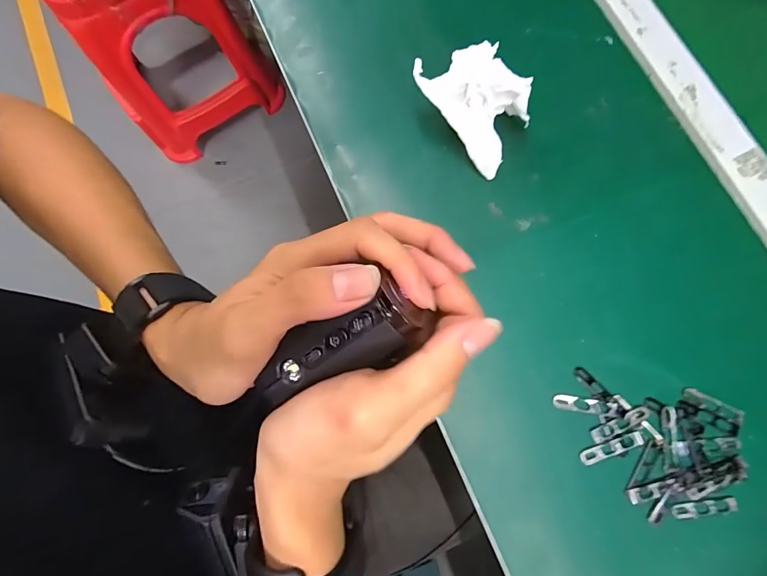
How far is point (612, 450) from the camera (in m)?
0.267
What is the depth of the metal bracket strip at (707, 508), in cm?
26.1
